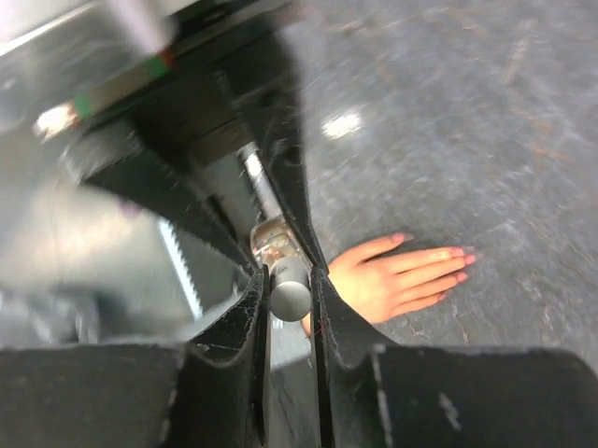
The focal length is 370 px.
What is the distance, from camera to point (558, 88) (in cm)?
36.6

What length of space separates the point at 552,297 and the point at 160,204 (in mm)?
415

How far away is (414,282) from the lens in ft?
1.26

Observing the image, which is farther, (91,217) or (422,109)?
(91,217)

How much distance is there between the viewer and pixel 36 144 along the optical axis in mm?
493

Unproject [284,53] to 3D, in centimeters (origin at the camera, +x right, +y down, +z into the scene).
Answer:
(-0.3, -4.6, 9.8)

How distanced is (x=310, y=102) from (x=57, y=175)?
355 millimetres

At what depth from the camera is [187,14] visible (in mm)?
94

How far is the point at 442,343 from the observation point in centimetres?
40.7

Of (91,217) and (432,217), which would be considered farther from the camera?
(91,217)

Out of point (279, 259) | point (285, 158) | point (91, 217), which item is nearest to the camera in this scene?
point (285, 158)

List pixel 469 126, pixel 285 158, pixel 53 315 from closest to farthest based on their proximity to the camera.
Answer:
pixel 285 158 → pixel 469 126 → pixel 53 315

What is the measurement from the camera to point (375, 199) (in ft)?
1.35

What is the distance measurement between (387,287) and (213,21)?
0.33 metres

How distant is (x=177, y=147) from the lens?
0.14 meters

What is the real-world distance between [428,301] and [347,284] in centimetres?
9.1

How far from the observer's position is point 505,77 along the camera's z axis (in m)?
0.38

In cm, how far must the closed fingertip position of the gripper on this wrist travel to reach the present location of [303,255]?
2.4

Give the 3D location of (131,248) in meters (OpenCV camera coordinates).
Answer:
(-0.217, 0.031, 0.475)

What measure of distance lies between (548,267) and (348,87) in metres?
0.29

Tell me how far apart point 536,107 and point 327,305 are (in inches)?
15.24

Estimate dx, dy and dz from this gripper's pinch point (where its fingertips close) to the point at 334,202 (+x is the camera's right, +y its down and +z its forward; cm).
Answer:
(4.5, -4.7, 27.1)

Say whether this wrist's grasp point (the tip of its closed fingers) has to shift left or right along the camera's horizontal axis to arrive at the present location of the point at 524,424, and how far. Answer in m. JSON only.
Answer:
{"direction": "right", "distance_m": 0.021}

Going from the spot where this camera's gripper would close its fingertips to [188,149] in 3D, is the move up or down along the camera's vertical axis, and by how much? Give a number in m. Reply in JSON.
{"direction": "up", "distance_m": 0.051}

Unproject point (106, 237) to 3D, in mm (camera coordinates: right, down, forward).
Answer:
(-253, 17, 481)

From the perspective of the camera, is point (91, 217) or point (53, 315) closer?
point (53, 315)

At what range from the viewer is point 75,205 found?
48.7cm
